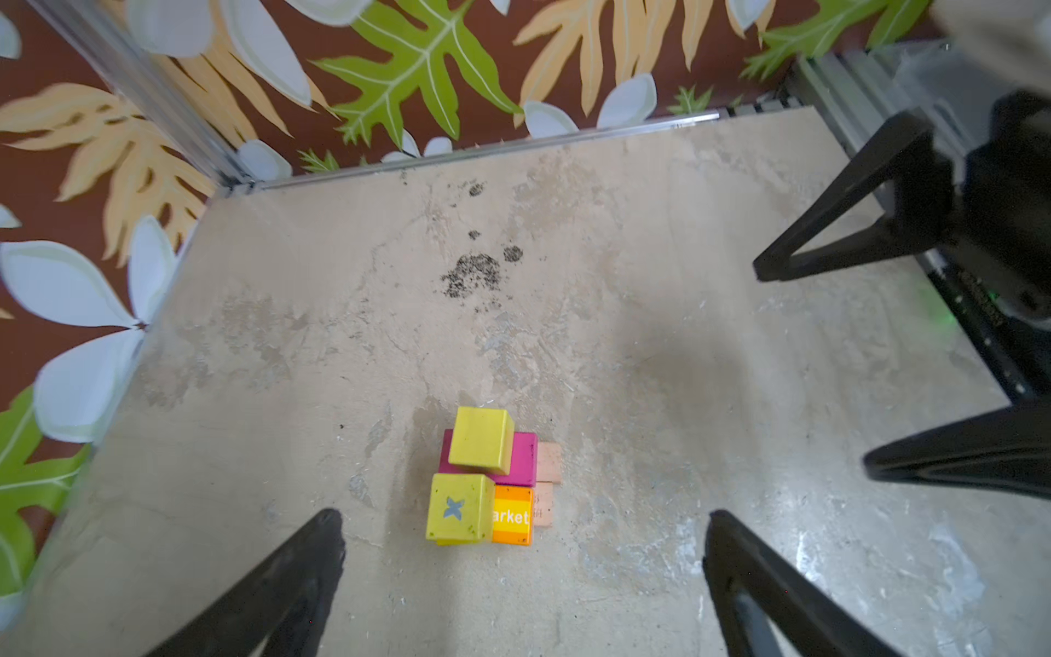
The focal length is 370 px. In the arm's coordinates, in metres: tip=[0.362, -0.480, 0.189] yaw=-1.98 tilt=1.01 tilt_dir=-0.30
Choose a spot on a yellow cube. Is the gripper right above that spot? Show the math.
Yellow cube: at (483, 432)
Spot straight below the gripper: (565, 550)
Offset right in the picture ≈ -0.037 m
Offset up in the picture ≈ 0.052 m
Picture right, in the arm's axes = (cos(yaw), sin(yaw)) = (cos(-1.98), sin(-1.98)) = (-0.398, -0.917)
Picture up, in the arm's axes = (-sin(yaw), cos(yaw)) = (0.917, -0.398)
Move = offset right × picture right + offset up × picture up = -0.037 × (-0.398, -0.917) + 0.052 × (0.917, -0.398) = (0.062, 0.013) m
Target = tip + move = (0.362, -0.480) + (0.062, 0.013) = (0.424, -0.467) m
Length of the move = √(0.062² + 0.013²) = 0.063 m
Lined up (within 0.02 m)? 0.063 ≥ 0.02, so no
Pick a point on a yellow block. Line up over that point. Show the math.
Yellow block: at (512, 505)
Spot straight below the gripper: (565, 550)
Offset right in the picture ≈ -0.026 m
Offset up in the picture ≈ 0.020 m
Picture right, in the arm's axes = (cos(yaw), sin(yaw)) = (cos(-1.98), sin(-1.98)) = (-0.398, -0.917)
Picture up, in the arm's axes = (-sin(yaw), cos(yaw)) = (0.917, -0.398)
Move = offset right × picture right + offset up × picture up = -0.026 × (-0.398, -0.917) + 0.020 × (0.917, -0.398) = (0.029, 0.016) m
Target = tip + move = (0.362, -0.480) + (0.029, 0.016) = (0.391, -0.464) m
Length of the move = √(0.029² + 0.016²) = 0.033 m
Already lined up (within 0.02 m)? 0.033 ≥ 0.02, so no
